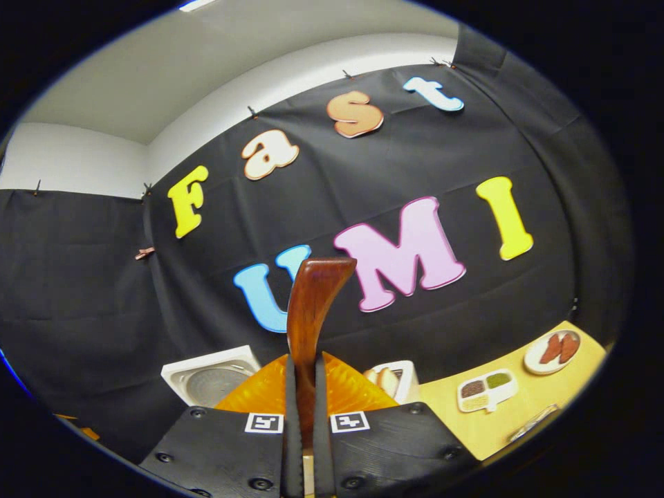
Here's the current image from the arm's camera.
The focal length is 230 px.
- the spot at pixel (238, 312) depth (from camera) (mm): 799
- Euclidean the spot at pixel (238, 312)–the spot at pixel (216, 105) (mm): 1370
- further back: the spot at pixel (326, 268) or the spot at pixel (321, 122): spot at pixel (321, 122)
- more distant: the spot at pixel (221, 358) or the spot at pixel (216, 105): spot at pixel (216, 105)
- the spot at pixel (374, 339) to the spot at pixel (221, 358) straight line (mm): 490
